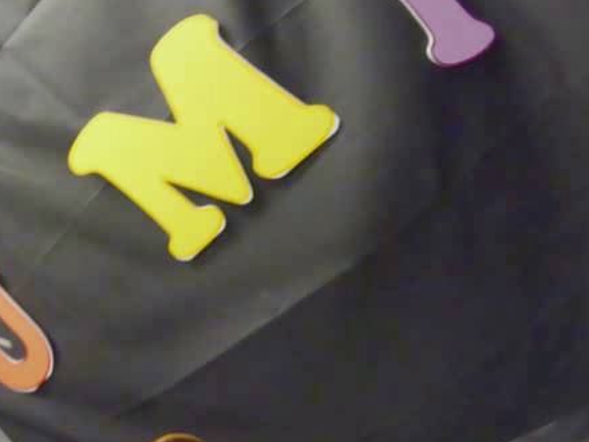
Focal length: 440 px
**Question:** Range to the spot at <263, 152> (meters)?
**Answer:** Somewhere near 0.613 metres.

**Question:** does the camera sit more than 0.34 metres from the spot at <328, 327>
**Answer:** yes

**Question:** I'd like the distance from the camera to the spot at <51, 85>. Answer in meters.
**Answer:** The camera is 0.635 metres from the spot at <51, 85>.

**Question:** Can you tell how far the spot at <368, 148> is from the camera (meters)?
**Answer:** 0.600 metres.

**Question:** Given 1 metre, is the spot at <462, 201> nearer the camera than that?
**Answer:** yes

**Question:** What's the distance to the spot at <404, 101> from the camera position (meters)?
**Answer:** Estimated at 0.581 metres.

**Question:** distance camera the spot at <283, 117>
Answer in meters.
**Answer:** Roughly 0.600 metres.

